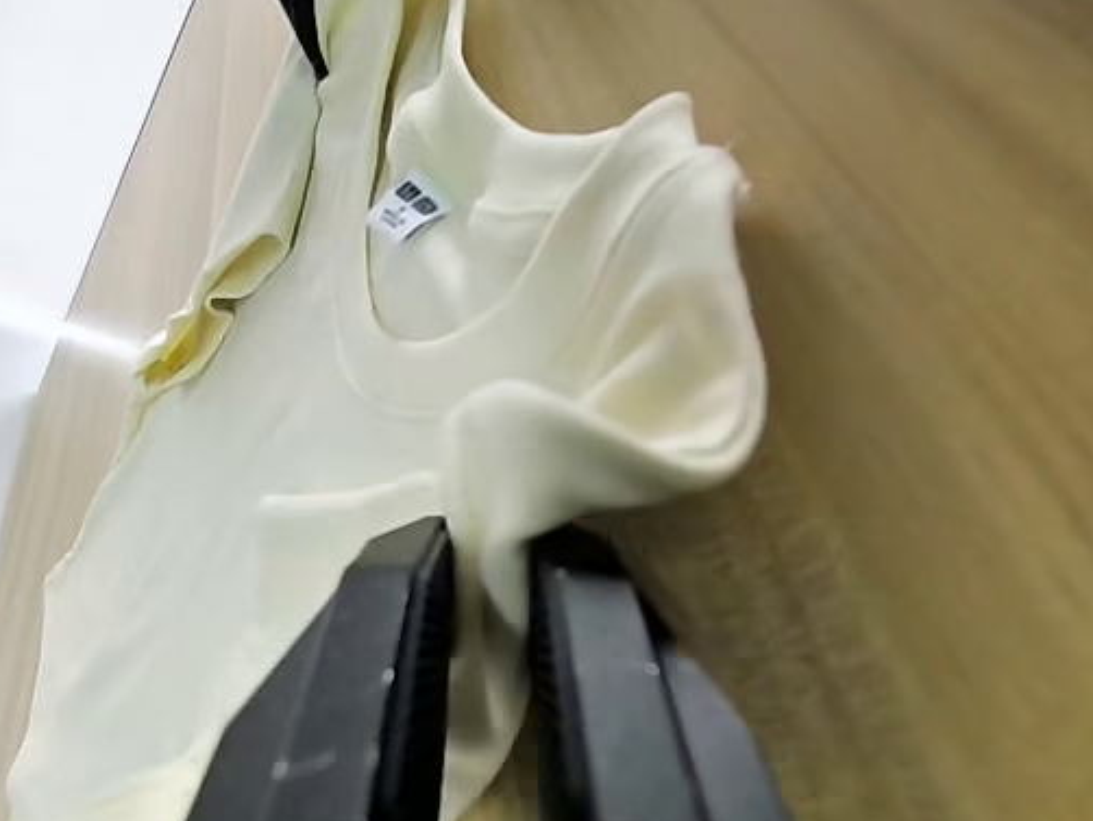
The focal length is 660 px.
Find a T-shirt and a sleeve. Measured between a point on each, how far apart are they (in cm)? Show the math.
T-shirt: at (582, 234), depth ≈ 10.8 cm
Sleeve: at (253, 240), depth ≈ 26.4 cm
Offset across the image ≈ 11.8 cm
Depth offset = 26.4 - 10.8 = 15.6 cm
Straight-line distance = sqrt(offset across the image^2 + depth offset^2) = sqrt(11.8^2 + 15.6^2) = 19.6 cm
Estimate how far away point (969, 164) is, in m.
0.087
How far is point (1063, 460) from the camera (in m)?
0.073
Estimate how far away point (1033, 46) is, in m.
0.085
